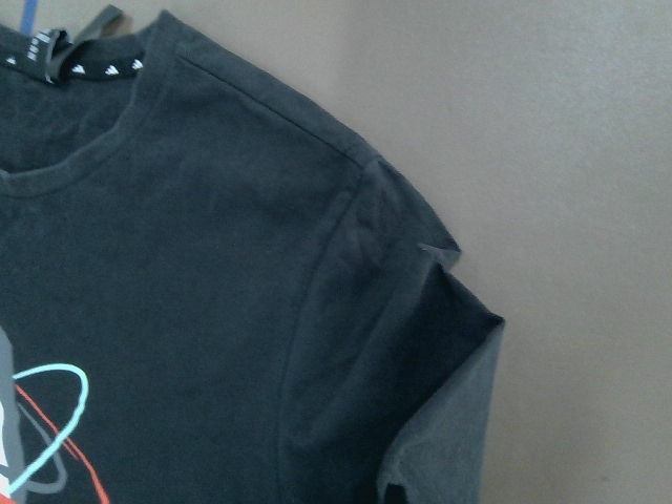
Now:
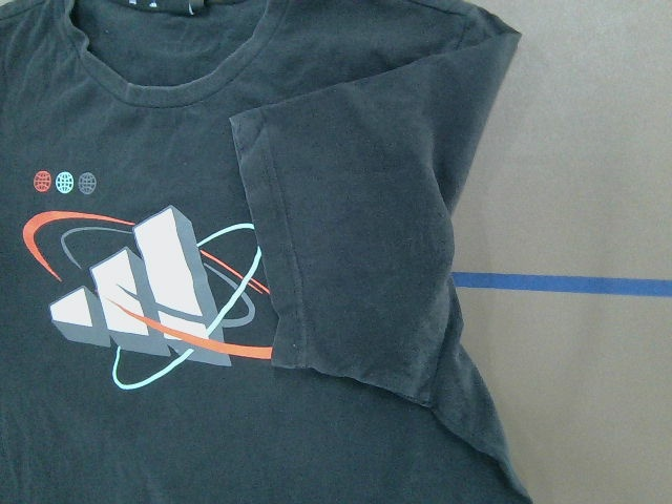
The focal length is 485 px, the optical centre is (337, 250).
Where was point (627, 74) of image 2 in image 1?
[561, 290]
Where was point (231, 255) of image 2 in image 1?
[49, 401]
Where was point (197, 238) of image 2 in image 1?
[15, 369]
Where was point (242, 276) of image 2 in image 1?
[57, 431]
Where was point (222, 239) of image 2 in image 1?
[41, 378]
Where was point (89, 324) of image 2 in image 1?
out of view
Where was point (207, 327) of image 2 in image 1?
[10, 482]
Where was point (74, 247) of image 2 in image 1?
out of view
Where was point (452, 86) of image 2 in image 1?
[331, 258]
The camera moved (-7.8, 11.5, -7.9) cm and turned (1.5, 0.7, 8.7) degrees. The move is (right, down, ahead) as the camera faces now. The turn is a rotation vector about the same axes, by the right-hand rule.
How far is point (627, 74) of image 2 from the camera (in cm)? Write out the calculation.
In image 1: (561, 290)
Lens distortion: small
Without the rotation = (561, 290) rotated by (-1.5, -0.7, -8.7) degrees = (559, 269)
Disparity in y = 269 - 74 = 195 px
Pixels from centre = 269 - 250 = 19 px
Depth = (focal length × move down - pixels from centre × move ahead) / disparity = (485 × 11.5 - 19 × (-7.9)) / 195 = (5577.5 - (-150.1)) / 195 = 5727.6 / 195 = 29.4 cm
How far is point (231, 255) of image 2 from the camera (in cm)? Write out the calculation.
In image 1: (49, 401)
Lens distortion: small
Without the rotation = (49, 401) rotated by (-1.5, -0.7, -8.7) degrees = (66, 459)
Disparity in y = 459 - 255 = 204 px
Pixels from centre = 459 - 250 = 209 px
Depth = (focal length × move down - pixels from centre × move ahead) / disparity = (485 × 11.5 - 209 × (-7.9)) / 204 = (5577.5 - (-1651.1)) / 204 = 7228.6 / 204 = 35.4 cm
